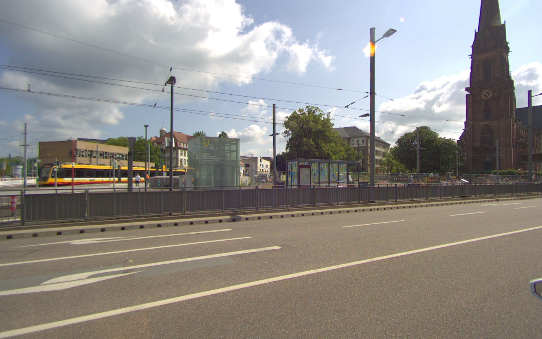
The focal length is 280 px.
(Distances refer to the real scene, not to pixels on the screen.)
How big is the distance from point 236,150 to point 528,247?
1903 centimetres

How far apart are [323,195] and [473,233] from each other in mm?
6497

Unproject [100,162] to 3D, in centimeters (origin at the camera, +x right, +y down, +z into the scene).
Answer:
(-3503, -176, 5652)

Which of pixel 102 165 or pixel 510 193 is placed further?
pixel 102 165

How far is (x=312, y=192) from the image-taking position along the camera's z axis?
12.5 meters

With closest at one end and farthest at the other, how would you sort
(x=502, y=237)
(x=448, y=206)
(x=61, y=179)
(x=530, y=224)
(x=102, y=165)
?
(x=502, y=237), (x=530, y=224), (x=448, y=206), (x=61, y=179), (x=102, y=165)

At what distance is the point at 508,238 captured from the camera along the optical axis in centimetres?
649

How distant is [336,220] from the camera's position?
9535mm

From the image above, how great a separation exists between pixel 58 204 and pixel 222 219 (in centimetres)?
477

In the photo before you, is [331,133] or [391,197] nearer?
[391,197]

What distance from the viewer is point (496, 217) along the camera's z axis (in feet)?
32.3

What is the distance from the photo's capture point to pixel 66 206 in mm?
8084

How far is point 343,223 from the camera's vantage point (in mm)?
8799

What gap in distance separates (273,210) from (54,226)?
23.4 ft

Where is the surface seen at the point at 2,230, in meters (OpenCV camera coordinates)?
(-6.98, 1.46, 7.16)

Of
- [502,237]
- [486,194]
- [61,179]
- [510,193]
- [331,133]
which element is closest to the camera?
[502,237]

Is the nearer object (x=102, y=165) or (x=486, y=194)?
(x=486, y=194)

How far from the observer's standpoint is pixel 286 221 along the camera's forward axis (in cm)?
937

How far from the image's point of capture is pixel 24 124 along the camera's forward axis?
31.7m

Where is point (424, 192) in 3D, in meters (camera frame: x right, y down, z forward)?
(9.16, 1.21, 16.76)

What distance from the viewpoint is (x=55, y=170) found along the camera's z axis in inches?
1332

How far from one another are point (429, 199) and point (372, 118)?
20.4 ft

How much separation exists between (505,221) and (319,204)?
21.3 ft
